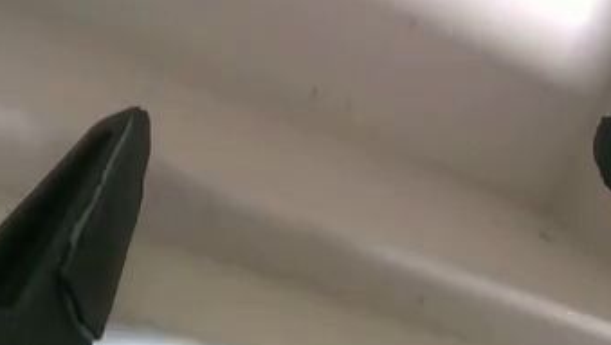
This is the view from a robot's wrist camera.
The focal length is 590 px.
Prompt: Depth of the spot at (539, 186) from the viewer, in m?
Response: Around 0.294 m.

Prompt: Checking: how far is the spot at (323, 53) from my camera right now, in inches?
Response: It's about 10.5 in away.

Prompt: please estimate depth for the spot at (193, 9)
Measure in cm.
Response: The spot at (193, 9) sits about 25.6 cm away.

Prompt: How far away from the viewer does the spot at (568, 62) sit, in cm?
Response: About 27.6 cm.

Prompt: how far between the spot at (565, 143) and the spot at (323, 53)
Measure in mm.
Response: roughly 130 mm

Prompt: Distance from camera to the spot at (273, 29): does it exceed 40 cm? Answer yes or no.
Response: No

